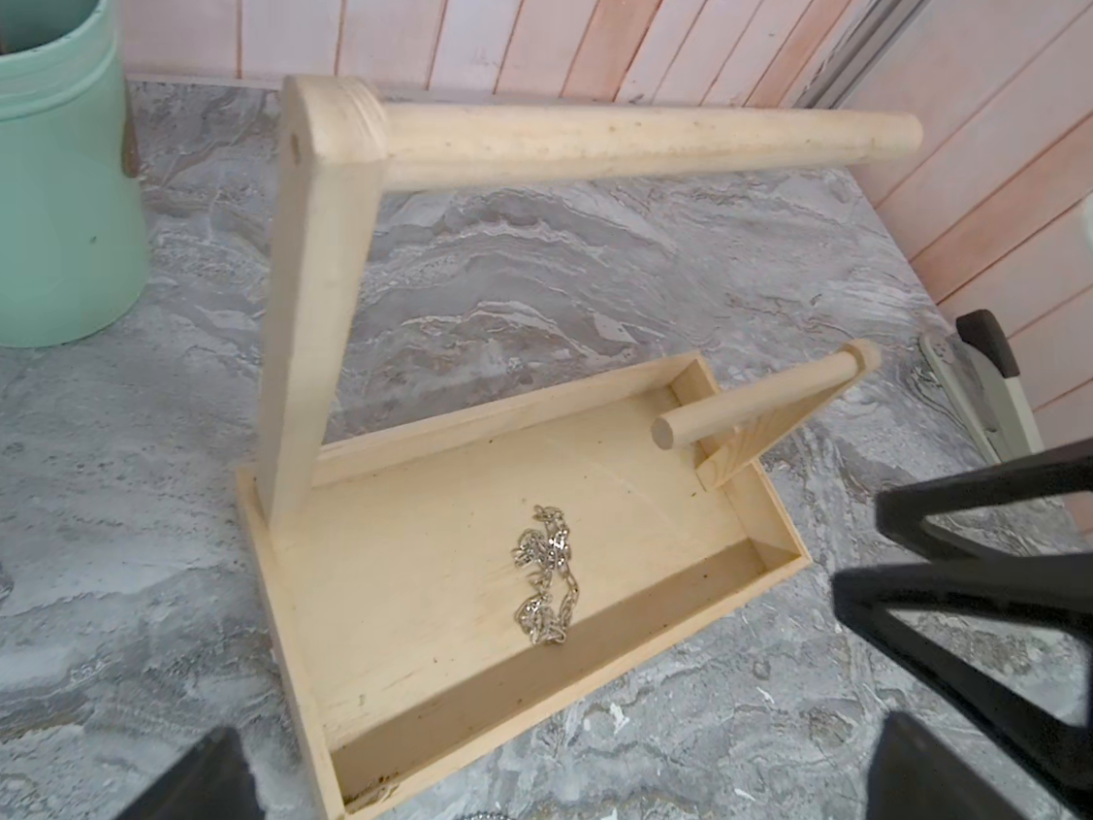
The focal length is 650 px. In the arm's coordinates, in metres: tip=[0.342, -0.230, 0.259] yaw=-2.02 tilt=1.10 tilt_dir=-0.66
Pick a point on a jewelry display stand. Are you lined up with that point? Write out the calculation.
Jewelry display stand: pixel (391, 517)
Going straight down, the gripper lands at: (356, 808)
Offset right in the image ≈ 0.001 m
Offset up in the image ≈ 0.124 m
Image right, in the arm's axes = (cos(yaw), sin(yaw)) = (cos(-2.02), sin(-2.02)) = (-0.434, -0.901)
Image up, in the arm's axes = (-sin(yaw), cos(yaw)) = (0.901, -0.434)
Move = offset right × image right + offset up × image up = 0.001 × (-0.434, -0.901) + 0.124 × (0.901, -0.434) = (0.111, -0.055) m
New position = tip + move = (0.342, -0.230) + (0.111, -0.055) = (0.453, -0.285) m
Distance to move = √(0.111² + (-0.055)²) = 0.124 m
Lined up (within 0.02 m)? 0.124 ≥ 0.02, so no
